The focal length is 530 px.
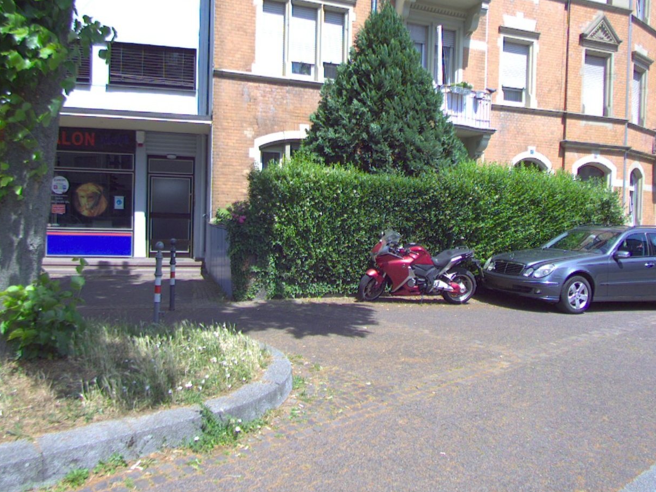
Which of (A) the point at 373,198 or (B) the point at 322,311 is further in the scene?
(A) the point at 373,198

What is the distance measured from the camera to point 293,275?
914 cm

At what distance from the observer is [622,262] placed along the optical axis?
30.8 ft

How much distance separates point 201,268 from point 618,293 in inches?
340

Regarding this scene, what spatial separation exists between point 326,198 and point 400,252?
60.0 inches

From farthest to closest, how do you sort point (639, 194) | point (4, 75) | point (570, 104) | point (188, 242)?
point (639, 194) > point (570, 104) > point (188, 242) > point (4, 75)

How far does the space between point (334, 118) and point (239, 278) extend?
397 centimetres

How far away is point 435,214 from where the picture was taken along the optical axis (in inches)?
394

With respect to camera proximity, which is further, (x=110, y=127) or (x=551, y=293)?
(x=110, y=127)

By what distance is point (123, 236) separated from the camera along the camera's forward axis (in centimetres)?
1310

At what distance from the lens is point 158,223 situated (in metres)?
13.6

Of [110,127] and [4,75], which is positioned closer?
[4,75]

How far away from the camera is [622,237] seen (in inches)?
381

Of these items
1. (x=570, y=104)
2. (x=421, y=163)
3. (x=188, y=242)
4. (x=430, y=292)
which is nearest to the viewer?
(x=430, y=292)

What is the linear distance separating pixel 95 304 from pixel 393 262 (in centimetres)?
486

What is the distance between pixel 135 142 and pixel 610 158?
14286 millimetres

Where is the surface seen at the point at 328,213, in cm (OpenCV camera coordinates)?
(0, -54, 911)

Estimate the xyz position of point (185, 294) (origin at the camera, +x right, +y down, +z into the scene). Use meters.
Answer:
(-2.53, 0.82, 9.33)

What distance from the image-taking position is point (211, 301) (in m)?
8.47

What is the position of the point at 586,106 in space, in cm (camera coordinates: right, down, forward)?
(790, -412, 1680)

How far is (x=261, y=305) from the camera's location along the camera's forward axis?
26.9ft

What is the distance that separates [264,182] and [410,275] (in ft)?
9.28

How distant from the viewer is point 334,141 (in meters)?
10.6
